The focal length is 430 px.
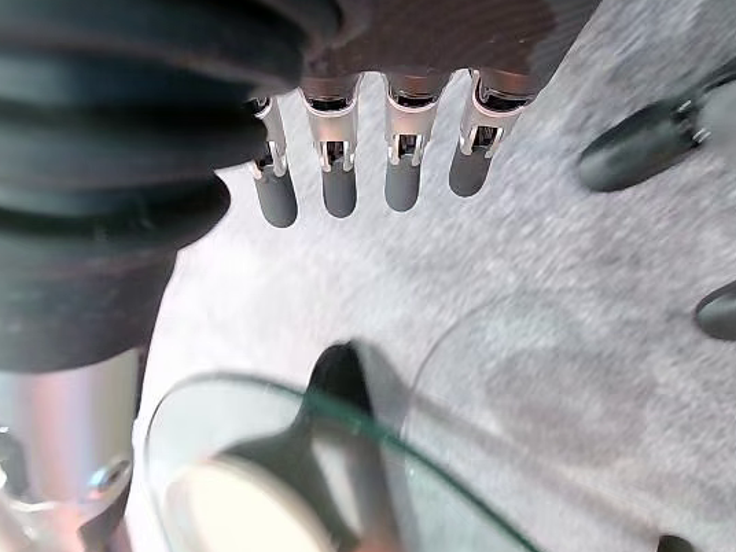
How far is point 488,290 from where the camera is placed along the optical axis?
2.106ft

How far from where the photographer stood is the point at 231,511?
1.298ft

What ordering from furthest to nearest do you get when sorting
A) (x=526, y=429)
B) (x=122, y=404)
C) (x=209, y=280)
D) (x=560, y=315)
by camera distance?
1. (x=209, y=280)
2. (x=526, y=429)
3. (x=560, y=315)
4. (x=122, y=404)

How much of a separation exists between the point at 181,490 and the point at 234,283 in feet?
1.659

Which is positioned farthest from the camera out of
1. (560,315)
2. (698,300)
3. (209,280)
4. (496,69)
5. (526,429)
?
(209,280)

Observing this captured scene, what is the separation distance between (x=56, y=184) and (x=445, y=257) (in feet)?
2.065

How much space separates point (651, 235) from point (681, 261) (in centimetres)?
4.7

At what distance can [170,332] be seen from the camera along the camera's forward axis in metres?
1.065

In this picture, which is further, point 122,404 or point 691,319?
point 691,319

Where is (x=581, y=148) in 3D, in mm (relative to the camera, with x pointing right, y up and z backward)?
(252, 149, -531)

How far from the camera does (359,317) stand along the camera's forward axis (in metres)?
0.771

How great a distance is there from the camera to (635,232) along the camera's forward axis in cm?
53.7

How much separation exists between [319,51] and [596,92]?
0.533 m

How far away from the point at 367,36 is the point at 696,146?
0.516 m

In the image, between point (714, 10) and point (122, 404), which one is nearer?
point (122, 404)

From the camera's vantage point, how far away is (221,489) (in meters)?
0.388

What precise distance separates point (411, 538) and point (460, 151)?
0.295m

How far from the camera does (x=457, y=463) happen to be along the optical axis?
800 millimetres

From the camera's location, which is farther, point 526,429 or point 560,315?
point 526,429

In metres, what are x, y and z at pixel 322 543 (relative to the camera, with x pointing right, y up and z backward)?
(-0.039, -0.229, -0.358)

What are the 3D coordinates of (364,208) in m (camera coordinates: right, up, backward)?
(-0.005, 0.104, -0.679)

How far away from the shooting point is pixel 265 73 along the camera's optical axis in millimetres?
61

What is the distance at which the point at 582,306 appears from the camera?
593 mm
